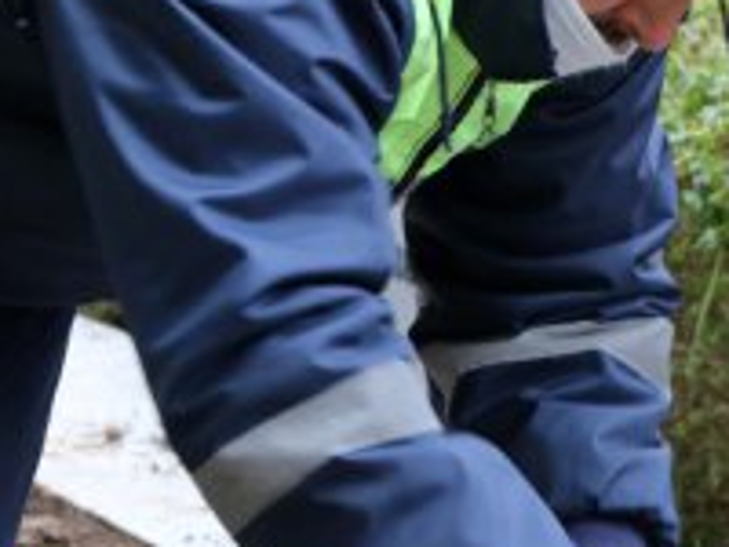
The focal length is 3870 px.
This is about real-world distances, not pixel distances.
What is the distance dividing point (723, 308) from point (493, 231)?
1.13m

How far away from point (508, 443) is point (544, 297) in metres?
0.14

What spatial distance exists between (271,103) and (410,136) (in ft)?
1.38

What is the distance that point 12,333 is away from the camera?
3.79 meters

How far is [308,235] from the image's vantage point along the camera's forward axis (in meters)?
2.76

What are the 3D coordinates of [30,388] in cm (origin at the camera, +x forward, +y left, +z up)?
(384, 33, -11)

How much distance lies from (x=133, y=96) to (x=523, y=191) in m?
0.93

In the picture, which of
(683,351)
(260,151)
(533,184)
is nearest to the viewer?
(260,151)

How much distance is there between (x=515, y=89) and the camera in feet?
10.8

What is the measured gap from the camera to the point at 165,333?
277 centimetres

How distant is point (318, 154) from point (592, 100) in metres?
0.85

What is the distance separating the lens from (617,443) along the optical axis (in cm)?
365

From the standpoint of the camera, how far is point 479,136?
333 cm

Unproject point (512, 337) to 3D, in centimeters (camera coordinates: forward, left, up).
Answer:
(371, -14, -6)

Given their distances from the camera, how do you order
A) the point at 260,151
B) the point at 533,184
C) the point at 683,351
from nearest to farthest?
1. the point at 260,151
2. the point at 533,184
3. the point at 683,351

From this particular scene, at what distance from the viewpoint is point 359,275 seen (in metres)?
2.78

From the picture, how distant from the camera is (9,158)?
3.31 metres

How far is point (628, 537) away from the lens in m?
3.60

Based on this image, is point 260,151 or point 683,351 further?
point 683,351

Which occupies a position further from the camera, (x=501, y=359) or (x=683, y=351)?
(x=683, y=351)

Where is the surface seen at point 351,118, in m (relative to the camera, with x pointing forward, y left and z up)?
(2.83, 0.01, 0.11)

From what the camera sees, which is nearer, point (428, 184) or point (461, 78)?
point (461, 78)

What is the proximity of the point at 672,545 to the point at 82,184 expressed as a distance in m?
0.81
